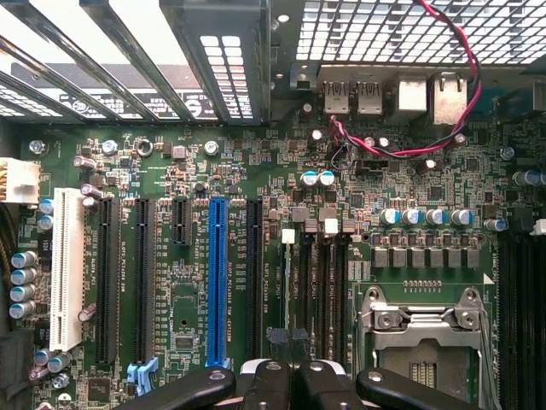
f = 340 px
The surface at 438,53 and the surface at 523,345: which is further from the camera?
the surface at 523,345
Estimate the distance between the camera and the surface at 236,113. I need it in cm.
17.2 centimetres
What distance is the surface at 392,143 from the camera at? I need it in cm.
19.3 centimetres
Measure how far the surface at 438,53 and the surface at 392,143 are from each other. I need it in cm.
5.5 centimetres
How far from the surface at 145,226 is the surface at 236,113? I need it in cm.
7.8 centimetres
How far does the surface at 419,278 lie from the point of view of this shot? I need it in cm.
19.1 centimetres
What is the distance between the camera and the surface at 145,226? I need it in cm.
18.2 centimetres
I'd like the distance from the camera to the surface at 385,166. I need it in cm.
18.5 centimetres
